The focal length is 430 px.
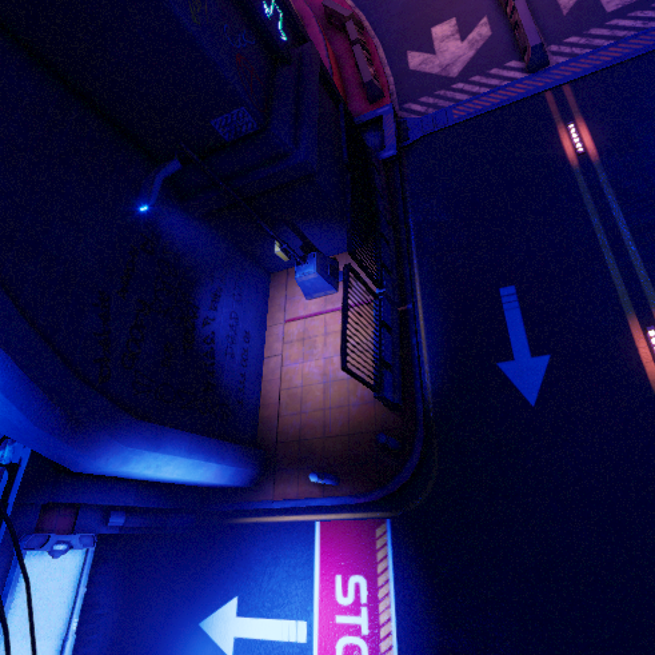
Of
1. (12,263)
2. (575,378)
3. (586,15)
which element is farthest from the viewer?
(586,15)

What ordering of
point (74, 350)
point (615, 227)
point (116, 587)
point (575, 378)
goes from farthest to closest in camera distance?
point (116, 587) > point (615, 227) > point (575, 378) > point (74, 350)

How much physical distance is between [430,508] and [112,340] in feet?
24.0

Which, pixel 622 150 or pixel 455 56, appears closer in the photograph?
pixel 622 150

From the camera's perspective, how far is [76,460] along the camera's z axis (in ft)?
26.1

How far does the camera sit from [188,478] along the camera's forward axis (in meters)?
9.56

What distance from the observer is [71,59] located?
26.5 ft

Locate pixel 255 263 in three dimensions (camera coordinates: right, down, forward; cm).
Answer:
(-221, -204, 1337)

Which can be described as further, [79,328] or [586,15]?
[586,15]

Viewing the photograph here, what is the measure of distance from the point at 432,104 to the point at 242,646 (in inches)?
632

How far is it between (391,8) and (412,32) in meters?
2.47

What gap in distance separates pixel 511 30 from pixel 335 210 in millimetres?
9436

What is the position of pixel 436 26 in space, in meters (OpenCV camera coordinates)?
(4.19, -11.51, 15.31)

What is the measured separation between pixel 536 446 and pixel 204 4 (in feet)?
36.1

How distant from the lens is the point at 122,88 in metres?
8.61

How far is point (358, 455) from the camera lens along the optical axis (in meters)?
10.3

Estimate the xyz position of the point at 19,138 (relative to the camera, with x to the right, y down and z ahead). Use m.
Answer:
(-5.33, -3.32, 7.58)

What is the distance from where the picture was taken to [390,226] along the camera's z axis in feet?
39.4

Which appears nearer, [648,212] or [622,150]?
[648,212]

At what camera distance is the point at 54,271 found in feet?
25.4

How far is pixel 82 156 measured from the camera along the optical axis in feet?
28.2

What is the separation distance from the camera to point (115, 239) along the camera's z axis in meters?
8.96

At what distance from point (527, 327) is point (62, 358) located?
30.7 feet
